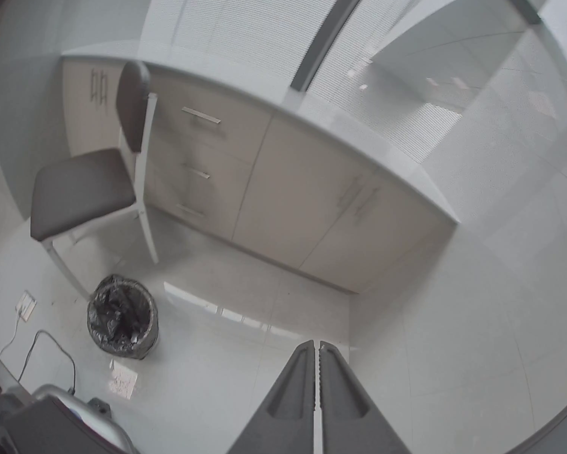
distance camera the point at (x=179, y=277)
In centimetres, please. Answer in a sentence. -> Its depth is about 88.9 cm.
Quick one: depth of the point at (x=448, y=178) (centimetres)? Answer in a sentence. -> It's about 72.6 cm away.
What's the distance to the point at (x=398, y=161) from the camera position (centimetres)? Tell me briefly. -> 69.6 cm, roughly.
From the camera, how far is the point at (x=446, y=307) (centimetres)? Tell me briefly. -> Approximately 49.8 cm.
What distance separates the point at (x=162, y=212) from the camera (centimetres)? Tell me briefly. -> 108.7 cm, roughly.
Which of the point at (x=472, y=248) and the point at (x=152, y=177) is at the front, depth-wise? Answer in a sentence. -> It's the point at (x=472, y=248).
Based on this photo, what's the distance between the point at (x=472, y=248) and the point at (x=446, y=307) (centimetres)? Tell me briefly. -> Somewhere around 23.2 cm.
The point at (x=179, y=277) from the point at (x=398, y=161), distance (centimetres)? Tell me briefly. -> 111.9 cm or so.
